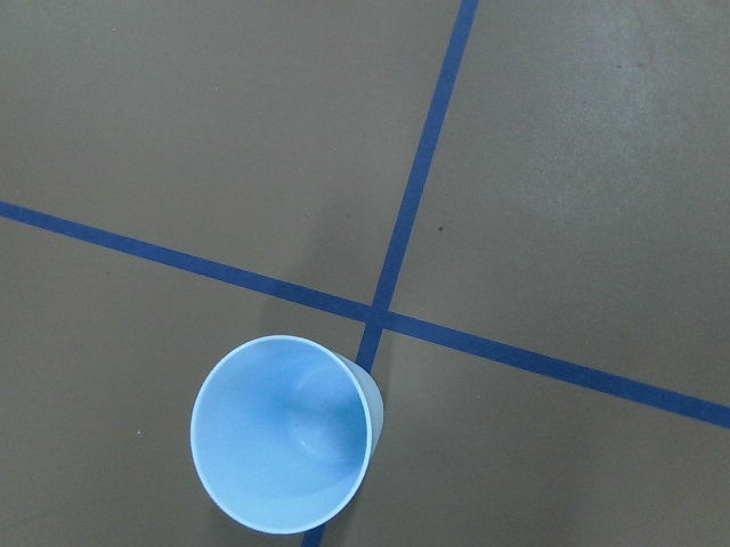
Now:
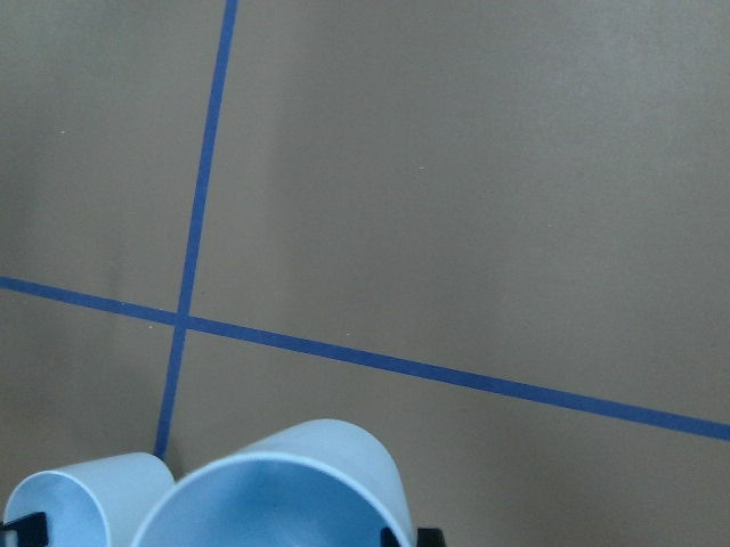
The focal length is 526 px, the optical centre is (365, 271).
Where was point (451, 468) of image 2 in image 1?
[81, 332]
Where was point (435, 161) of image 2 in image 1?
[122, 21]
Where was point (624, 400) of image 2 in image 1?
[253, 267]
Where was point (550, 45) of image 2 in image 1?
out of view
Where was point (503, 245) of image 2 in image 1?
[168, 105]
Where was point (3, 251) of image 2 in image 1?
out of view
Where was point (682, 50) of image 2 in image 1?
out of view
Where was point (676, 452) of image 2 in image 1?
[294, 325]
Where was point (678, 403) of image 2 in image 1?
[303, 273]
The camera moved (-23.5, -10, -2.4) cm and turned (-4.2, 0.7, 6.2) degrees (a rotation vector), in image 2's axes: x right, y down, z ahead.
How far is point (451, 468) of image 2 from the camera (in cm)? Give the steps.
Same point in image 1: (81, 332)
Lens distortion: small
Without the rotation = (81, 332) rotated by (4.2, -0.7, -6.2) degrees = (81, 324)
Shift in x = 81 - 451 = -370 px
Pixels from centre = 81 - 365 = -284 px
Depth = (focal length * move right - pixels from centre * move ahead) / shift = (526 * (-23.5) - (-284) * (-2.4)) / (-370) = (-12361 - 681.6) / (-370) = -13042.6 / (-370) = 35.3 cm
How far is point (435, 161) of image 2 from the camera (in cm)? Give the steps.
Same point in image 1: (122, 21)
Lens distortion: small
Without the rotation = (122, 21) rotated by (4.2, -0.7, -6.2) degrees = (76, 0)
Shift in x = 76 - 435 = -359 px
Pixels from centre = 76 - 365 = -289 px
Depth = (focal length * move right - pixels from centre * move ahead) / shift = (526 * (-23.5) - (-289) * (-2.4)) / (-359) = (-12361 - 693.6) / (-359) = -13054.6 / (-359) = 36.4 cm
